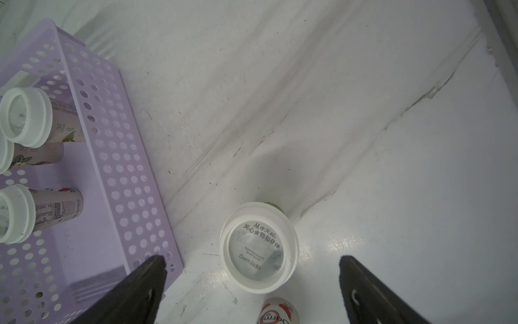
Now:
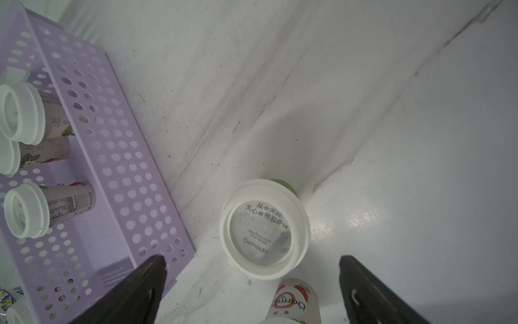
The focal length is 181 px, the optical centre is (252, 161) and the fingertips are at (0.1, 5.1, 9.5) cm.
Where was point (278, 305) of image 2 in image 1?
[264, 322]
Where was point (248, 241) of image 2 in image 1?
[243, 257]
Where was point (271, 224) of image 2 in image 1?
[265, 243]
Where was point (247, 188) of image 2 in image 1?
[247, 209]
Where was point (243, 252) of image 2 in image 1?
[238, 267]
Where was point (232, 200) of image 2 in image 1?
[234, 219]
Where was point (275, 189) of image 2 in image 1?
[271, 212]
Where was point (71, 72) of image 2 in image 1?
[88, 86]
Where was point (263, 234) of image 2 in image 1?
[257, 252]
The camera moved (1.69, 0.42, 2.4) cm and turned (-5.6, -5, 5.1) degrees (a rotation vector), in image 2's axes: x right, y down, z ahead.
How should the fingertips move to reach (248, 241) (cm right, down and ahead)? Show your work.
Match in image 1: (243, 257)
Lens distortion: small
Without the rotation = (243, 257) rotated by (5.6, 5, -5.1) degrees = (266, 235)
Parallax in x = 266 - 248 = 18 px
Pixels from centre = 266 - 252 = 14 px
Depth = (focal length * move right - pixels from centre * move ahead) / parallax = (181 * 1.69 - 14 * 2.4) / 18 = (305.89 - 33.6) / 18 = 272.29 / 18 = 15.1 cm
Right of the camera ~ -0.3 cm
Down from the camera ~ 6.2 cm
From the fingertips = (right, down, depth) - fingertips = (-0.3, 6.2, 15.1) - (0.1, 5.1, 9.5) = (-0.4, 1.1, 5.6) cm
Between the fingers? no
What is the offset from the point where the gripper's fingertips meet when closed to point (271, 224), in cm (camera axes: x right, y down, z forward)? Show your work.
Match in image 1: (265, 243)
Lens distortion: small
Without the rotation = (265, 243) rotated by (5.6, 5, -5.1) degrees = (287, 221)
Parallax in x = 287 - 271 = 16 px
Pixels from centre = 287 - 252 = 35 px
Depth = (focal length * move right - pixels from centre * move ahead) / parallax = (181 * 1.69 - 35 * 2.4) / 16 = (305.89 - 84) / 16 = 221.89 / 16 = 13.9 cm
Right of the camera ~ 1.5 cm
Down from the camera ~ 4.5 cm
From the fingertips = (right, down, depth) - fingertips = (1.5, 4.5, 13.9) - (0.1, 5.1, 9.5) = (1.4, -0.6, 4.4) cm
Between the fingers? no
